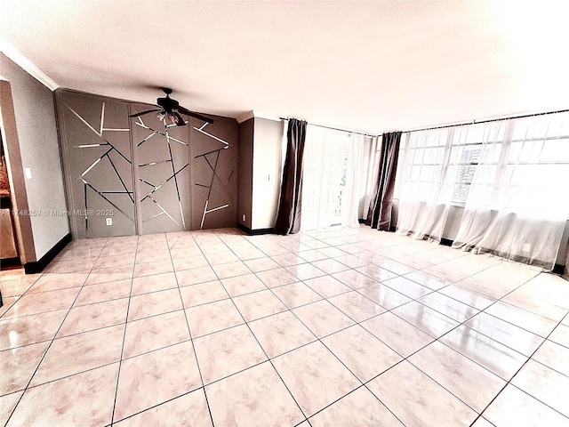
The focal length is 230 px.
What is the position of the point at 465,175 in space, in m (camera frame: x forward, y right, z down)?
(4.38, 3.44, -0.72)

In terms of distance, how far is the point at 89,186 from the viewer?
12.5 feet

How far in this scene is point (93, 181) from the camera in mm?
3834

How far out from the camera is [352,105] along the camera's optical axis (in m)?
3.56

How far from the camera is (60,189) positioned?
353cm

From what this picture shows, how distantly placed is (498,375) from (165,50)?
148 inches

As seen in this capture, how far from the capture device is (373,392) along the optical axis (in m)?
1.40

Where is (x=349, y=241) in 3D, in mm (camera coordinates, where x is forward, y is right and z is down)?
(4543, 1289, 553)

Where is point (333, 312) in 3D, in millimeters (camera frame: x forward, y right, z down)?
(2186, 468, 941)

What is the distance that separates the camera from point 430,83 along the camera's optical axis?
8.61 ft

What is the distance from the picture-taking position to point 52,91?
341 cm

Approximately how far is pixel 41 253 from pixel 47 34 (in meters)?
2.35

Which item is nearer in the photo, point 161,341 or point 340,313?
point 161,341

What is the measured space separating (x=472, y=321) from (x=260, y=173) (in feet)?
12.2

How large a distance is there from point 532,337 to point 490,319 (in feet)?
0.94

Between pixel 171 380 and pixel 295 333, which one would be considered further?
pixel 295 333

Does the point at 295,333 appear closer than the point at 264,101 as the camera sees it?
Yes

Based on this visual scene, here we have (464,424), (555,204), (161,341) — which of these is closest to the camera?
(464,424)

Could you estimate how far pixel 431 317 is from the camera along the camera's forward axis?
222cm

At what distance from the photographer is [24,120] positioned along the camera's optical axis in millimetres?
2623

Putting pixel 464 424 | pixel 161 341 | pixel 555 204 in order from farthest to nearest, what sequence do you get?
pixel 555 204 → pixel 161 341 → pixel 464 424

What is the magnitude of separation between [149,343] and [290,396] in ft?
3.57

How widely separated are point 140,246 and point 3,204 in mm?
1530
